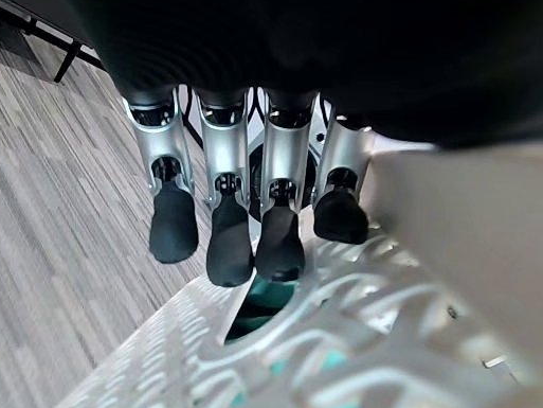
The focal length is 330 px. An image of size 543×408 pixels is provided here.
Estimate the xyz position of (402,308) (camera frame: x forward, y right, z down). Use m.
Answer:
(0.087, 0.035, 0.028)

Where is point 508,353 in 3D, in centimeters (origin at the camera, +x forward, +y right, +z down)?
(6.8, 5.0, 3.2)

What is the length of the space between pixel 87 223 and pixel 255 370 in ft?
3.663

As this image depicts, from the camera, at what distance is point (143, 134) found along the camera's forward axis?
0.106 metres

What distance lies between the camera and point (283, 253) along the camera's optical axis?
9.8cm

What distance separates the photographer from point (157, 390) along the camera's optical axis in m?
0.111

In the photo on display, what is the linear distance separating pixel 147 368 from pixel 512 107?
0.148 meters

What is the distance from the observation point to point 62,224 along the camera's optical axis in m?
0.964

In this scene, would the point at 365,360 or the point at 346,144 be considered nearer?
the point at 365,360

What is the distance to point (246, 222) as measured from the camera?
11.2cm

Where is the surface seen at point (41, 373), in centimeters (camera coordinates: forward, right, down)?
(65.3, -49.2, 36.1)

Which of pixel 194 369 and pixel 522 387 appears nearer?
pixel 522 387

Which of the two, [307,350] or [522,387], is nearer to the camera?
[522,387]

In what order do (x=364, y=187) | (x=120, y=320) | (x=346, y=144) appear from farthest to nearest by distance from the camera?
(x=120, y=320) > (x=364, y=187) > (x=346, y=144)

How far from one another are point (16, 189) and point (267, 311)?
3.561ft

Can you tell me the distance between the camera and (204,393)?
94mm

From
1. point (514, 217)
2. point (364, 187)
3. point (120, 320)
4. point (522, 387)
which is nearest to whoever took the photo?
point (522, 387)

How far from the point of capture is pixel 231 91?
0.269 ft

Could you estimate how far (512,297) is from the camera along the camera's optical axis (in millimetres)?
77

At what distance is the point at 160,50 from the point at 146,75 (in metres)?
0.013

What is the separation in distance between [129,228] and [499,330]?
4.053 feet

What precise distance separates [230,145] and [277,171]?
1.8cm

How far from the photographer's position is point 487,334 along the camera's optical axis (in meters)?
0.074
